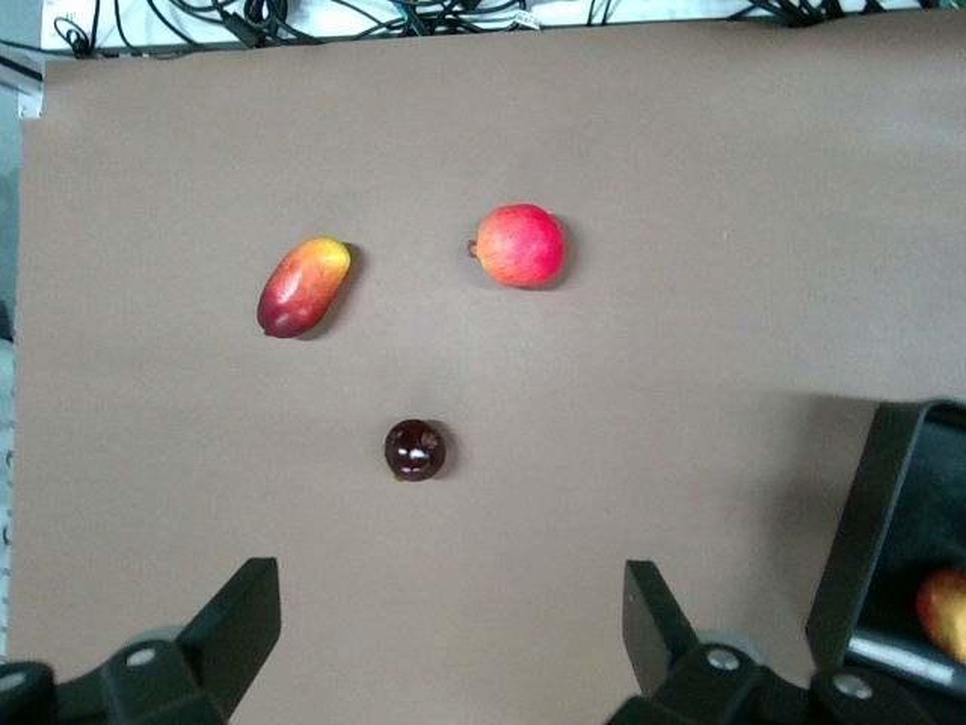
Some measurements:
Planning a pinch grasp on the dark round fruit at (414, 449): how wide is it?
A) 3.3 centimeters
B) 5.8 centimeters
B

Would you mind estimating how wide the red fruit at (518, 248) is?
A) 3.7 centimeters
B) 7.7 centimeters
B

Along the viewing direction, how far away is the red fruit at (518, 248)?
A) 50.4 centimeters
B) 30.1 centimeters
A

